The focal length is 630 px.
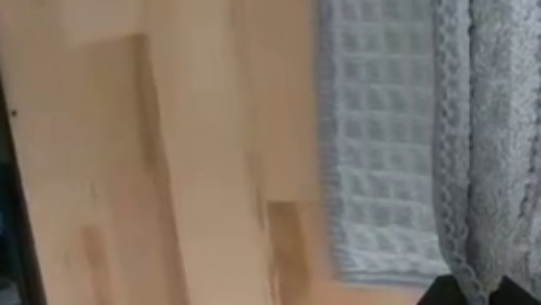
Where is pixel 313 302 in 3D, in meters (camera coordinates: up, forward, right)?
(-0.048, 0.200, 0.014)

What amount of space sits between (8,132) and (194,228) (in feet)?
0.344

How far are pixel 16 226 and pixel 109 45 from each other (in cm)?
11.0

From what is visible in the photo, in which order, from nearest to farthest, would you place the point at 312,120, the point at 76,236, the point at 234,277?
1. the point at 312,120
2. the point at 234,277
3. the point at 76,236

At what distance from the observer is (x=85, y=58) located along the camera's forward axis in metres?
0.247

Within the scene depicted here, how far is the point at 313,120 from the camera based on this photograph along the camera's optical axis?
0.184m

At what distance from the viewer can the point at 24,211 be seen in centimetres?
29.7

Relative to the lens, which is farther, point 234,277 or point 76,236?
point 76,236

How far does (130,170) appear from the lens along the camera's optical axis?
0.246 m

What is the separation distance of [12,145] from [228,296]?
12.3 cm

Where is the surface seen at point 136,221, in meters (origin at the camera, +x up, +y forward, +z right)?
(-0.026, 0.250, -0.048)

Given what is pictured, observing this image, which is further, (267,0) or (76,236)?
(76,236)

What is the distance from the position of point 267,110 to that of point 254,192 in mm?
28

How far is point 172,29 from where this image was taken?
21.6 cm

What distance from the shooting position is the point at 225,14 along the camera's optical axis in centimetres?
20.0

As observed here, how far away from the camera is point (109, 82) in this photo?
242mm

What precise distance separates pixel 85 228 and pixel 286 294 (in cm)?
10.2

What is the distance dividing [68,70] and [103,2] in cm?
3.4

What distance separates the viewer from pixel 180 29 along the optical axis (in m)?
0.213

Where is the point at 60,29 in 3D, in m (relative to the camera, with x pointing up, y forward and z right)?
(0.044, 0.253, -0.073)

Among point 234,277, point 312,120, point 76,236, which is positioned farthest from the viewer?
point 76,236

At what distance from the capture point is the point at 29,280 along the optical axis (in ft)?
1.010
